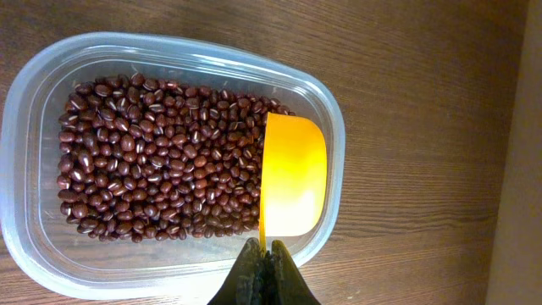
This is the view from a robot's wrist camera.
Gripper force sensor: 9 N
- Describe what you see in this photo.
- A clear plastic container holding many small dark red beans sits on a brown wood-grain surface. A yellow scoop-like tool is over the right end of the container, and the dark gripper tip shows at the bottom edge.
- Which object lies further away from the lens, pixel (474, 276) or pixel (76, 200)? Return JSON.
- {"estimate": "pixel (474, 276)"}
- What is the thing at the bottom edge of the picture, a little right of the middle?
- It looks like the dark tip of the gripper.
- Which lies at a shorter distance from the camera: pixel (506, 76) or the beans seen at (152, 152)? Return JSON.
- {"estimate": "beans seen at (152, 152)"}
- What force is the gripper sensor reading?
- 9 N
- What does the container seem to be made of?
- It seems to be made of clear plastic.
